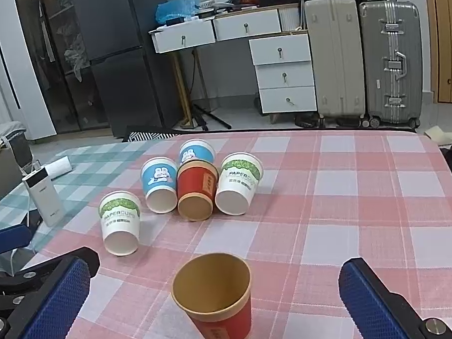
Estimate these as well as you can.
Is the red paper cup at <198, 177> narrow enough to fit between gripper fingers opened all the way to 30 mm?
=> no
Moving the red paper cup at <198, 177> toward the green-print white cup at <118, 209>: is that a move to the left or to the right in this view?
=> left
